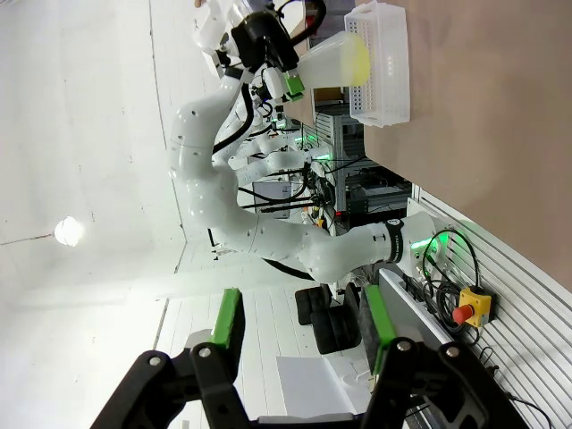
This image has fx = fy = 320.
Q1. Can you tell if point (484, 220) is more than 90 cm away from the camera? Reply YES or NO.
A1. NO

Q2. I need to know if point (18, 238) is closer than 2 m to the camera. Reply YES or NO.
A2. NO

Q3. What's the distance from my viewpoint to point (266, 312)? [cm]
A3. Close to 311.7 cm.

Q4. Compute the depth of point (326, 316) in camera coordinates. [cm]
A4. Looks like 278.3 cm.

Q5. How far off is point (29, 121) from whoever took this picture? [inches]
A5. Its depth is about 126.8 in.

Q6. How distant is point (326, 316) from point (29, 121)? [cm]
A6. Around 441.2 cm.

